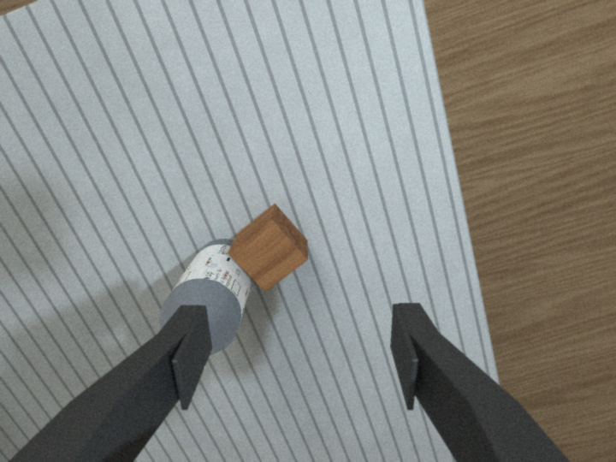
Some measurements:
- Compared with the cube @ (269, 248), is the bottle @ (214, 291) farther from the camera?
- No.
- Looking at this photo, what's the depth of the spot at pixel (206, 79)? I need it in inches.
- 11.8 inches.
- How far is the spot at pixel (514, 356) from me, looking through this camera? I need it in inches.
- 44.5 inches.
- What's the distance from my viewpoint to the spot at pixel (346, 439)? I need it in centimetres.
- 42.9 centimetres.
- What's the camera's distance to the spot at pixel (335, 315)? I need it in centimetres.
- 37.4 centimetres.
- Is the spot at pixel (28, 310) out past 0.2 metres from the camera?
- Yes.
